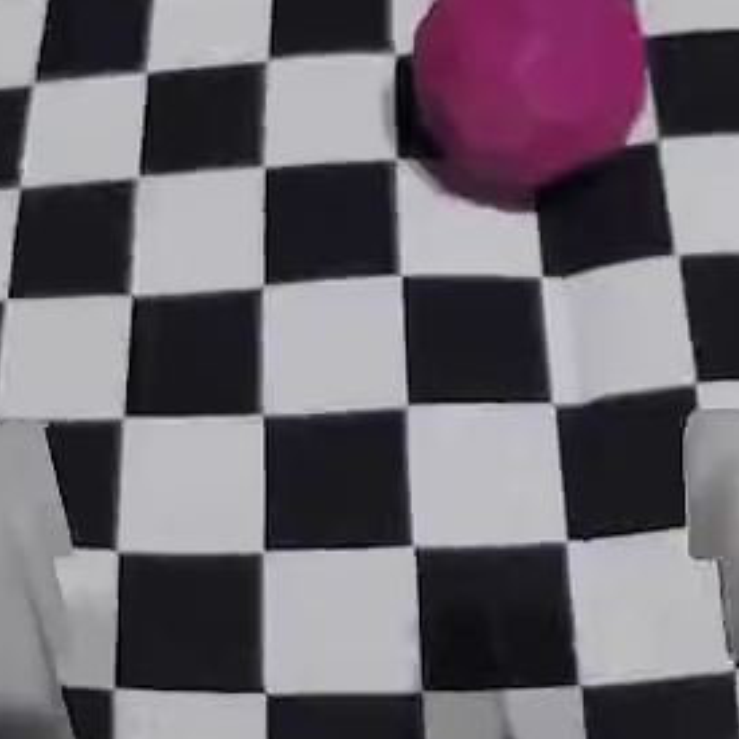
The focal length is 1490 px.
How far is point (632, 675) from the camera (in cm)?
17.9
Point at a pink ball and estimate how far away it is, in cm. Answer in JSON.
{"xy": [528, 49], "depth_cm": 19.6}
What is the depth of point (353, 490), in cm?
19.3
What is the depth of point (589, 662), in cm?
18.0
